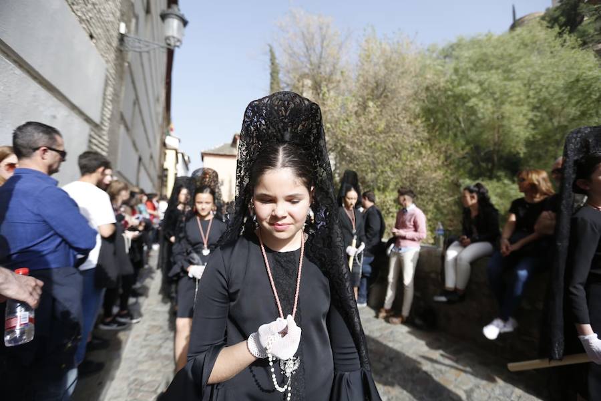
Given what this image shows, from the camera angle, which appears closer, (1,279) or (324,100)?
(1,279)

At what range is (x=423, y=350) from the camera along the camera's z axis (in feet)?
14.1

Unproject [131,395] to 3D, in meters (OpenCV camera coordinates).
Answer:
(-1.68, 1.94, 3.16)

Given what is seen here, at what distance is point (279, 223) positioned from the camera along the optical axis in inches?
50.8

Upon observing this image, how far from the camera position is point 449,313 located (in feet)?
15.7

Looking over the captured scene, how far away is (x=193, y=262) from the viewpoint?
378 cm

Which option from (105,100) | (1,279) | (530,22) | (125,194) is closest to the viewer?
(1,279)

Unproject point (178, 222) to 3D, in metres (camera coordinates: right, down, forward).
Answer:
(-1.78, 0.32, 4.65)

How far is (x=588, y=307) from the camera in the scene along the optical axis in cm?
209

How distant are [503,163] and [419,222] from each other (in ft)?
47.8

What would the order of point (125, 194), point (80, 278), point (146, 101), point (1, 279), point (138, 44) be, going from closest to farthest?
point (1, 279)
point (80, 278)
point (125, 194)
point (138, 44)
point (146, 101)

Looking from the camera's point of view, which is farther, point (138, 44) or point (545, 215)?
point (138, 44)

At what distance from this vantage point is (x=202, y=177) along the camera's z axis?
4090 millimetres

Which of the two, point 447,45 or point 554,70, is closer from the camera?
point 554,70

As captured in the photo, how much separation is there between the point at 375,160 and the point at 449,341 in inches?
438

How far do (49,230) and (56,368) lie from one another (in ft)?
2.92

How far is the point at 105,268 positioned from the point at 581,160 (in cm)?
464

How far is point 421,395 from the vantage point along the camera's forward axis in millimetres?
3262

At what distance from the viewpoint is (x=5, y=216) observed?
191cm

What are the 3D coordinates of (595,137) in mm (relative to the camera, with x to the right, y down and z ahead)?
(2047, -437, 2203)

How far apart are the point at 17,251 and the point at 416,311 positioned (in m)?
5.25

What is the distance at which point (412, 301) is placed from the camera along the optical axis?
5.45 m

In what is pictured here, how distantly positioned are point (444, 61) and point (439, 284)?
59.4 feet
